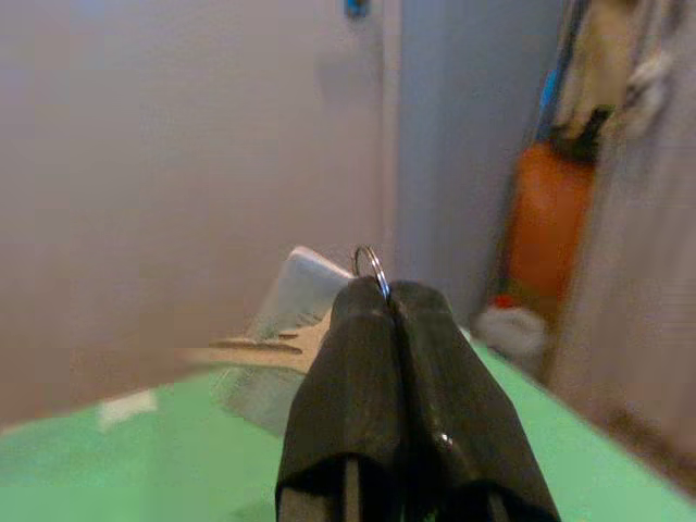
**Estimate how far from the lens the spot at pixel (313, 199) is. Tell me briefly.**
The depth is 0.85 m.

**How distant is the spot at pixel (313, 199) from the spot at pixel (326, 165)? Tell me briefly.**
Roughly 0.07 m.

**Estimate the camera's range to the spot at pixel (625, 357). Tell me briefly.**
That's 0.79 m.

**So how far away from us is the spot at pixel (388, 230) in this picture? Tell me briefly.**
About 0.94 m from the camera.

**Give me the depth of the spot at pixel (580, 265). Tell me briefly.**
0.83 m or so.

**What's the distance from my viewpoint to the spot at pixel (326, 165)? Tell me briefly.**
The spot at pixel (326, 165) sits about 0.84 m away.

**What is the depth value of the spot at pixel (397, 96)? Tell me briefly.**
I'd say 0.84 m.

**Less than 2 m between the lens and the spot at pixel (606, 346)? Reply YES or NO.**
YES.

